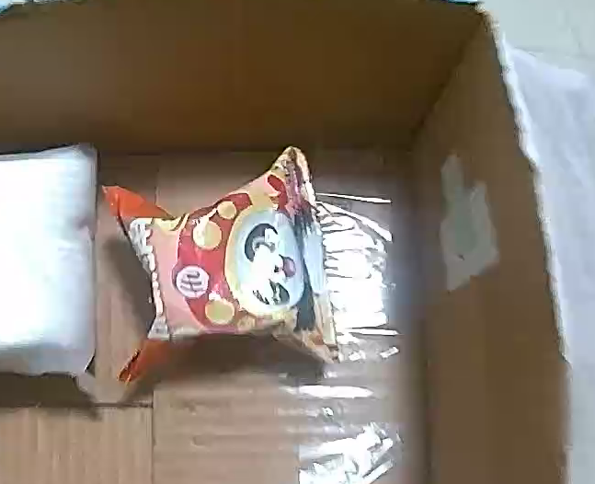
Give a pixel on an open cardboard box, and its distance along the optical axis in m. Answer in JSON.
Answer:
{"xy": [500, 287], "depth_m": 0.172}

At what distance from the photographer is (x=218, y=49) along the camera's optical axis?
195mm

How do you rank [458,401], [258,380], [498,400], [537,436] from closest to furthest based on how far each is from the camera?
1. [537,436]
2. [498,400]
3. [458,401]
4. [258,380]

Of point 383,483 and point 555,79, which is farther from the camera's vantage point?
point 555,79

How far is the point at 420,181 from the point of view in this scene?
0.244 metres

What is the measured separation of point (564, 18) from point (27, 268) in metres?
1.497

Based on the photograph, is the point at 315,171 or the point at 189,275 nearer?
the point at 189,275

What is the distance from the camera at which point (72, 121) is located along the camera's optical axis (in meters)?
0.225

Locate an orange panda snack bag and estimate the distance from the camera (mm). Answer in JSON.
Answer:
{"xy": [234, 267], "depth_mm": 195}

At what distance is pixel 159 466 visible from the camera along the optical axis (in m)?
0.215

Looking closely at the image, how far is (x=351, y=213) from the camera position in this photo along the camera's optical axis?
0.835 feet

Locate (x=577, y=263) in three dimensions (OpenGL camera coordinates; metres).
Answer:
(0.145, -0.006, -0.269)

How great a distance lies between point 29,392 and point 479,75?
220 millimetres

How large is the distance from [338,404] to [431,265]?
6.9 cm

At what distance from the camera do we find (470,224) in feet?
0.637

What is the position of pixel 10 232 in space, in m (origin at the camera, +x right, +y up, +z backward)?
(-0.104, 0.006, -0.190)

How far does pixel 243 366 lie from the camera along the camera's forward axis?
0.760 ft

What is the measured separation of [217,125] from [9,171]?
0.293ft

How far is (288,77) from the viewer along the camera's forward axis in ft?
0.697
